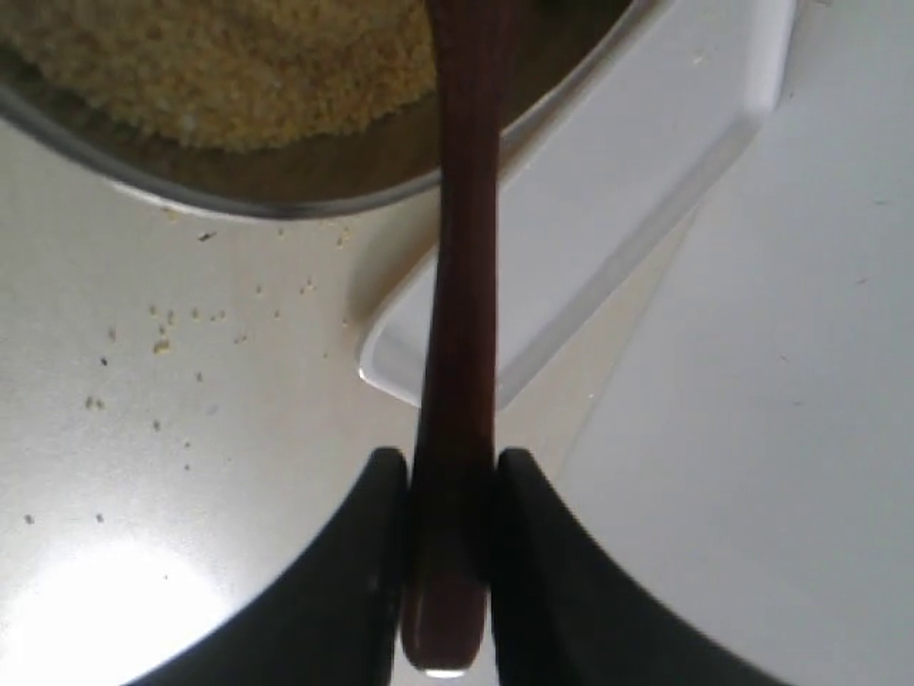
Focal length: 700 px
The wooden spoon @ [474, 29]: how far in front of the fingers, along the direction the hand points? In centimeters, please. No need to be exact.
Something like 1 centimeter.
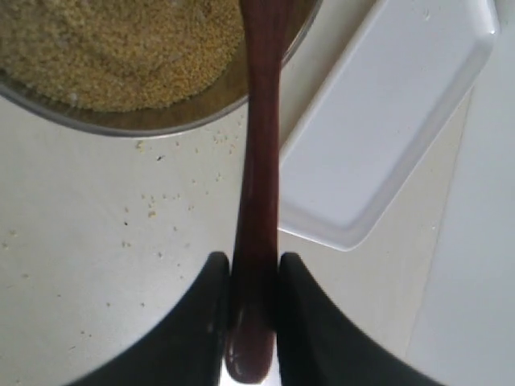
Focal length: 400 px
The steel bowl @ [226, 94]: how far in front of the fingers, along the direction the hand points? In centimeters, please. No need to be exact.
Something like 5 centimeters.
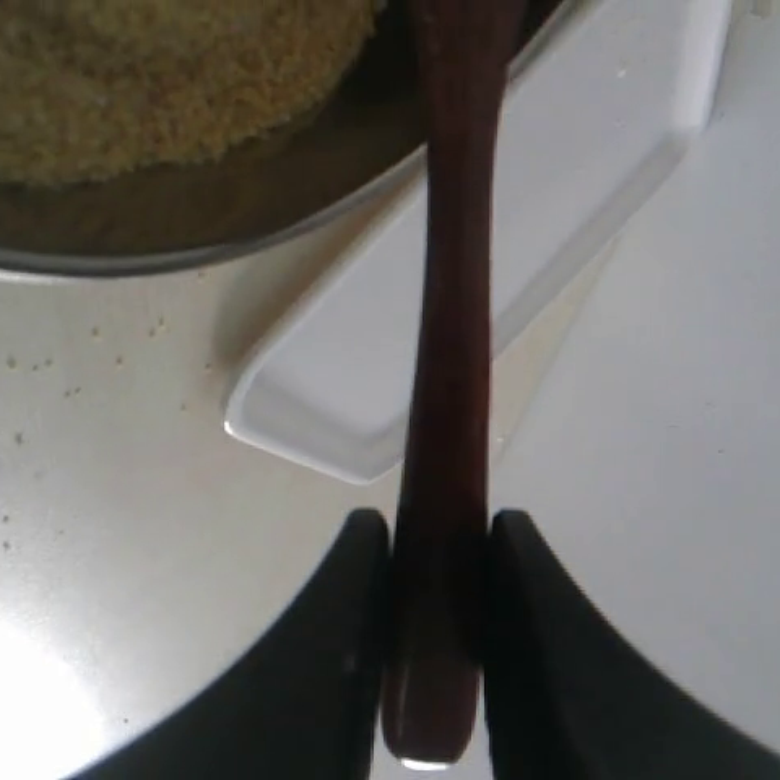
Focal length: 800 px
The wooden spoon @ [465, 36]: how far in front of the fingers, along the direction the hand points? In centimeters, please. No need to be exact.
Something like 1 centimeter.
